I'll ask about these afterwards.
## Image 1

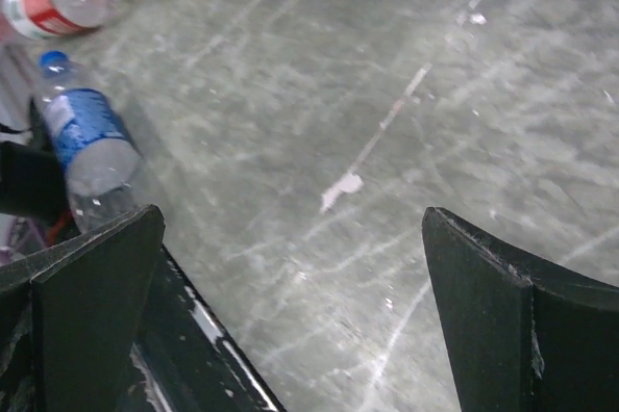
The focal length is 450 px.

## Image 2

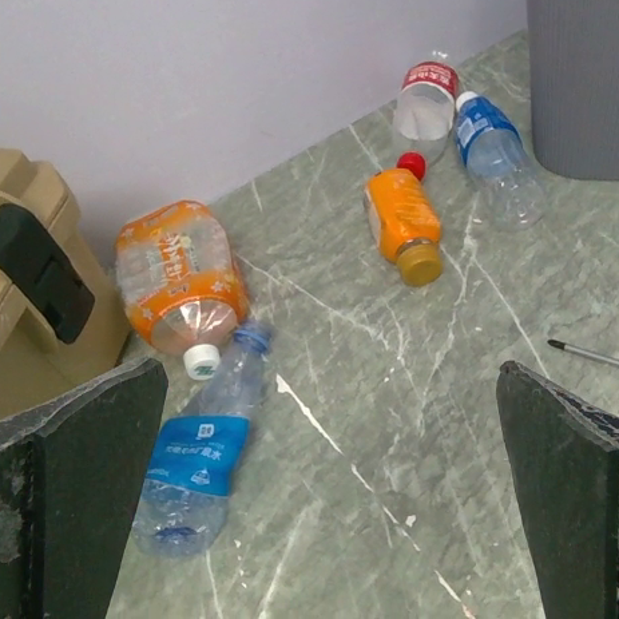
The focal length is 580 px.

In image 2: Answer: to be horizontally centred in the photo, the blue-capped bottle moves right.
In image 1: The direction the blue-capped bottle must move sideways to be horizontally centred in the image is right.
